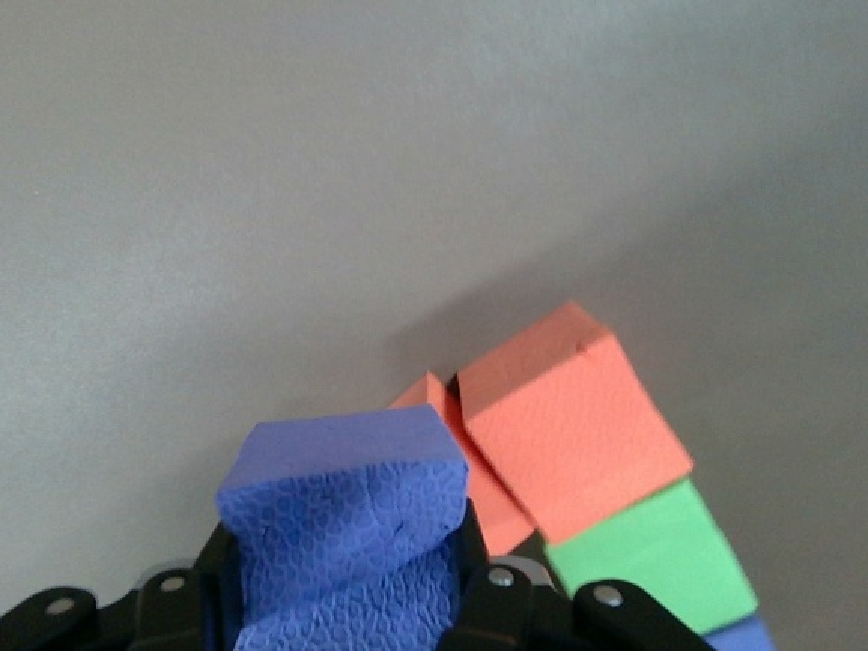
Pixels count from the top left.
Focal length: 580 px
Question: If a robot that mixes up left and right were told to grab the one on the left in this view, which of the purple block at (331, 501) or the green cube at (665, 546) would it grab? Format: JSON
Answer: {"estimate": "the green cube"}

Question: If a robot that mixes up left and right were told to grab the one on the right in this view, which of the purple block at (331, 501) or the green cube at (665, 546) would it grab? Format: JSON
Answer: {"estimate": "the purple block"}

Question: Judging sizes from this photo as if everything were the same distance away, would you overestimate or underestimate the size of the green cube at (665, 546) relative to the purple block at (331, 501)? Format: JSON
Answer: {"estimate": "underestimate"}

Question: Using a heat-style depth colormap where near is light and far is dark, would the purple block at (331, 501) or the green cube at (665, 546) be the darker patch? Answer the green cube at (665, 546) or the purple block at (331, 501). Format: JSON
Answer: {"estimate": "the green cube"}

